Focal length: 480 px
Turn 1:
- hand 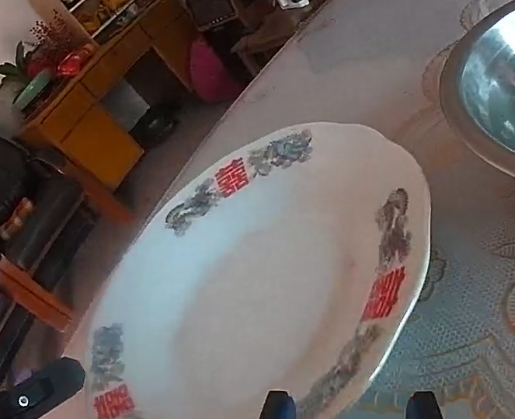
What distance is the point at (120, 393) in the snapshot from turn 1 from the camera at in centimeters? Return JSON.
{"answer_cm": 22}
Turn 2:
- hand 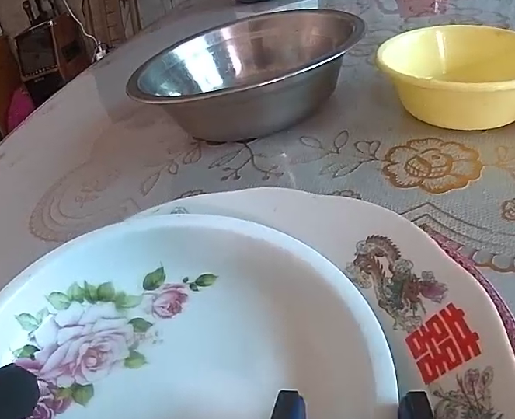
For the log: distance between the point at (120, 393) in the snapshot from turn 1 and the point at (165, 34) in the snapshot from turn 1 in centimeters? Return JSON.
{"answer_cm": 281}
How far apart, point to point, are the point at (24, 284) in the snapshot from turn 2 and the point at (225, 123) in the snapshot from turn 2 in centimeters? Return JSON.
{"answer_cm": 17}
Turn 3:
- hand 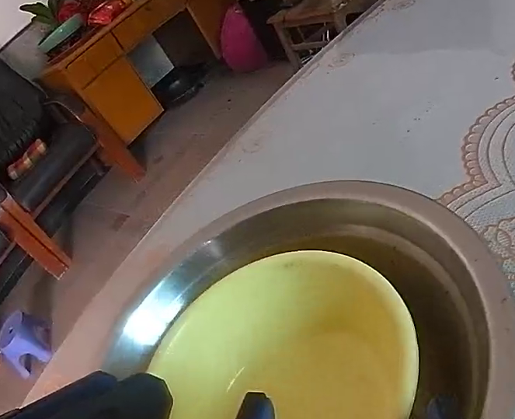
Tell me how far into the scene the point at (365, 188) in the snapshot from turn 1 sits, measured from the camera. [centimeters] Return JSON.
{"answer_cm": 21}
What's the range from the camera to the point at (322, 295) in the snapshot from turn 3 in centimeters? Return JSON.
{"answer_cm": 19}
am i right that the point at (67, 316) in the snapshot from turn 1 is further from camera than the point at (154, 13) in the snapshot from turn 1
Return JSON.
{"answer": false}
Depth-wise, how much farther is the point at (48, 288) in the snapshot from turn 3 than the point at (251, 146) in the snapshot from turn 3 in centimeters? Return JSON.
{"answer_cm": 187}
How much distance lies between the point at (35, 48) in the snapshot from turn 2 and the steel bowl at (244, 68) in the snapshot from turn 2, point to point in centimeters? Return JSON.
{"answer_cm": 255}
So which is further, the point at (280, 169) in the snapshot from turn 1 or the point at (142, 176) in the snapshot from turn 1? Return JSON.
{"answer": "point at (142, 176) in the snapshot from turn 1"}
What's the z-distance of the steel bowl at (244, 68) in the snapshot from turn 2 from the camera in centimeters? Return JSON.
{"answer_cm": 38}
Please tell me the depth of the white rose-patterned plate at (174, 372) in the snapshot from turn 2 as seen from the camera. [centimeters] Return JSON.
{"answer_cm": 16}
